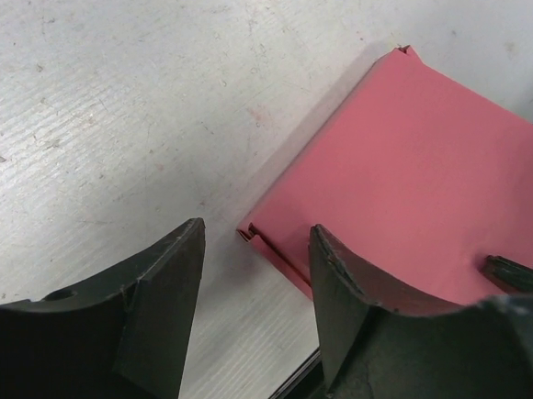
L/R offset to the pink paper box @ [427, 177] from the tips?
0.083 m right
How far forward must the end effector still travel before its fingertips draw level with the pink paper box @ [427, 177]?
approximately 0.035 m
